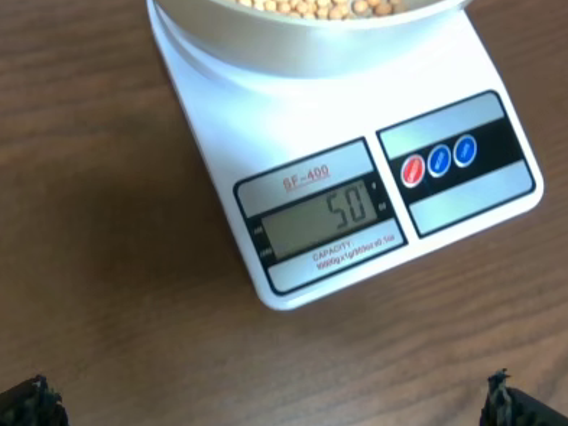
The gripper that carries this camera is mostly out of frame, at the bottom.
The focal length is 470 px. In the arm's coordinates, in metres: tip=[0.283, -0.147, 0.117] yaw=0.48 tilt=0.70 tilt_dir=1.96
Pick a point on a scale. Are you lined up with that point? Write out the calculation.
Scale: pixel (373, 162)
Going straight down, the gripper lands at: (252, 384)
Offset right in the picture ≈ 0.054 m
Offset up in the picture ≈ 0.102 m
Picture right, in the arm's axes = (cos(yaw), sin(yaw)) = (cos(0.48), sin(0.48)) = (0.887, 0.462)
Picture up, in the arm's axes = (-sin(yaw), cos(yaw)) = (-0.462, 0.887)
Move = offset right * picture right + offset up * picture up = 0.054 * (0.887, 0.462) + 0.102 * (-0.462, 0.887) = (0.001, 0.115) m
Goal = tip + move = (0.283, -0.147) + (0.001, 0.115) = (0.284, -0.032) m
Length of the move = sqrt(0.001^2 + 0.115^2) = 0.115 m
Lined up (within 0.02 m)? 0.115 >= 0.02, so no
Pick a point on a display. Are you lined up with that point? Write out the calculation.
Display: pixel (337, 211)
Going straight down, the gripper lands at: (252, 384)
Offset right in the picture ≈ 0.037 m
Offset up in the picture ≈ 0.078 m
Picture right, in the arm's axes = (cos(yaw), sin(yaw)) = (cos(0.48), sin(0.48)) = (0.887, 0.462)
Picture up, in the arm's axes = (-sin(yaw), cos(yaw)) = (-0.462, 0.887)
Move = offset right * picture right + offset up * picture up = 0.037 * (0.887, 0.462) + 0.078 * (-0.462, 0.887) = (-0.003, 0.086) m
Goal = tip + move = (0.283, -0.147) + (-0.003, 0.086) = (0.280, -0.061) m
Length of the move = sqrt((-0.003)^2 + 0.086^2) = 0.086 m
Lined up (within 0.02 m)? 0.086 >= 0.02, so no
